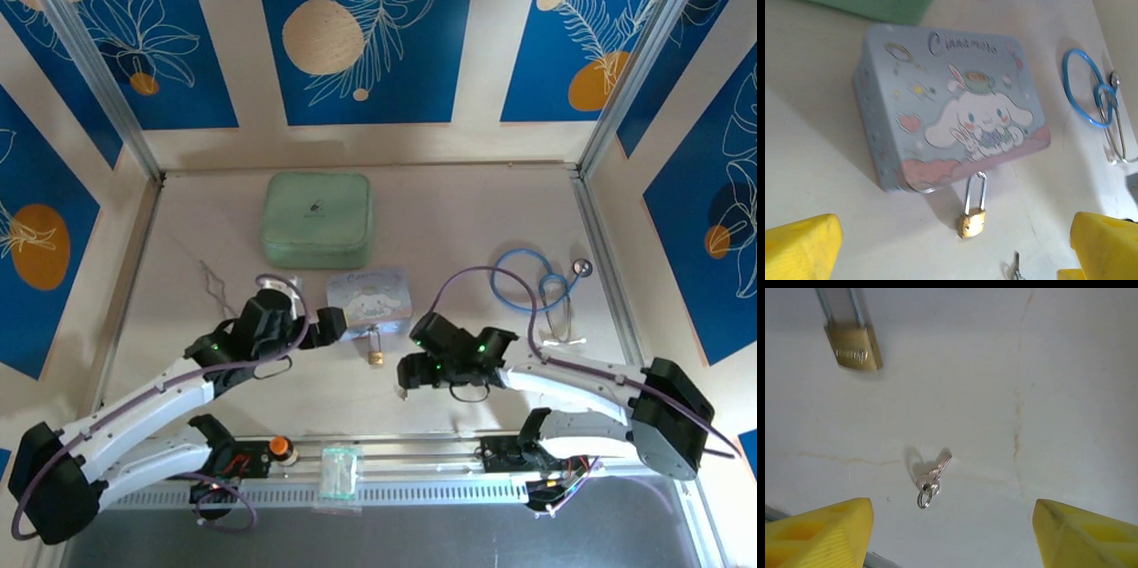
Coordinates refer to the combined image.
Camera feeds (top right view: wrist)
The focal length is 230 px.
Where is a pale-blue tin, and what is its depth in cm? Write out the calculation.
Location: (951, 105)
Edges: (928, 28), (969, 177)
Span in the image = sqrt((969 - 928)^2 + (177 - 28)^2) = 155 px
Real span ≈ 12.8 cm
Depth = focal length * real span / span in the image = 230 * 12.8 / 155 = 19.0 cm
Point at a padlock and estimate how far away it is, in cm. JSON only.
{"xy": [971, 221], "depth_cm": 23.7}
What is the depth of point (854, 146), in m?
0.211
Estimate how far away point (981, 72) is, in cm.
21.5
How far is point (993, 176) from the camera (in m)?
0.291
